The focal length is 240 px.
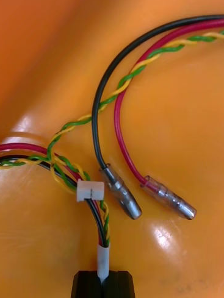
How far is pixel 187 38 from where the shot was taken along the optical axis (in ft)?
0.232

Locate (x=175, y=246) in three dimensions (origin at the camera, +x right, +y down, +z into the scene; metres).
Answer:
(0.026, 0.041, 0.099)

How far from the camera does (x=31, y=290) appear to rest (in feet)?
0.353

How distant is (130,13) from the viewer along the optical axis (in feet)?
0.224

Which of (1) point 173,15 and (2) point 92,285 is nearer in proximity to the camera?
(1) point 173,15

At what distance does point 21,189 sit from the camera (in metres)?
0.088

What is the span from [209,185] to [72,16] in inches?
2.82

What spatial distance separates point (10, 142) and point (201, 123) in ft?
0.210

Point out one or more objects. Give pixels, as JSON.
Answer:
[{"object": "cable", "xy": [104, 234]}]

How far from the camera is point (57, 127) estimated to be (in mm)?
80

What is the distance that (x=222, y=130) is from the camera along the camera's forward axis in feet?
0.266

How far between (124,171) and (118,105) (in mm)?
24

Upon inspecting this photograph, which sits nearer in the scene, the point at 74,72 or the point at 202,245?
the point at 74,72

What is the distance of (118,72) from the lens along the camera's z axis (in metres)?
0.074

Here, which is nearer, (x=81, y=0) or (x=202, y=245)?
(x=81, y=0)

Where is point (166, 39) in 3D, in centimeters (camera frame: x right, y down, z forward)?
(1.6, -3.1, 7.1)

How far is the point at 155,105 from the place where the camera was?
0.254 ft

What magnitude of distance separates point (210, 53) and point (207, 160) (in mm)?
35
